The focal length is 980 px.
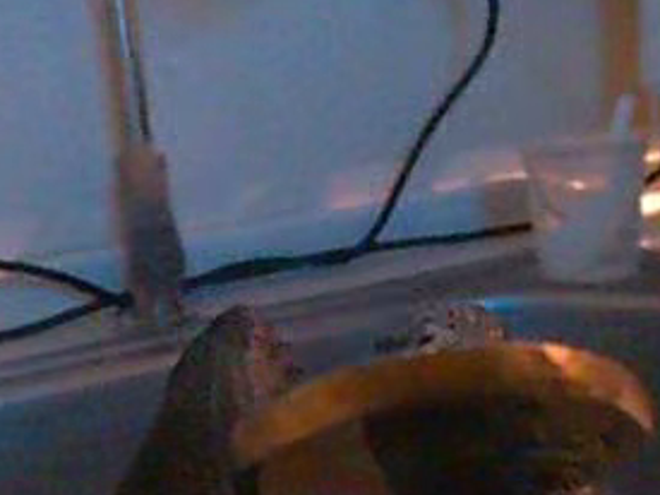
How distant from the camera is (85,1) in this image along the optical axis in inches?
19.32

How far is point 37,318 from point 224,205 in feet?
0.410

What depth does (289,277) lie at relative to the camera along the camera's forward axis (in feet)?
1.837

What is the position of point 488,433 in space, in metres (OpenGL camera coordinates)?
(0.011, -0.013, -0.067)

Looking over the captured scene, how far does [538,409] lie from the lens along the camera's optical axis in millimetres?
67

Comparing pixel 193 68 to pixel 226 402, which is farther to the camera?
pixel 193 68

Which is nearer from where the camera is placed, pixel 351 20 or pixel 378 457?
pixel 378 457

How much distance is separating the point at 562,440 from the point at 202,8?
0.487 meters

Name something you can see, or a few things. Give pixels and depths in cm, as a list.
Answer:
- thin orange-gold disc (447, 390): 6.6 cm

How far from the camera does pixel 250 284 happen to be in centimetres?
54.7

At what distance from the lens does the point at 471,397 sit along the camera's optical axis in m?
0.066

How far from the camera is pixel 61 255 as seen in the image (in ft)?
1.658

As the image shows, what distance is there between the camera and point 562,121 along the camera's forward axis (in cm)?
64.5

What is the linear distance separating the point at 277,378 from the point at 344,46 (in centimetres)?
50.1

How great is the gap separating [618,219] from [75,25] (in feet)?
0.981

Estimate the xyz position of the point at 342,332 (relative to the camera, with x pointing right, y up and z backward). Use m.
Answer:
(0.005, -0.043, -0.484)

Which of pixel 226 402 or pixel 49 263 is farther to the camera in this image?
pixel 49 263

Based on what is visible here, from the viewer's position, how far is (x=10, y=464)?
1.382 feet
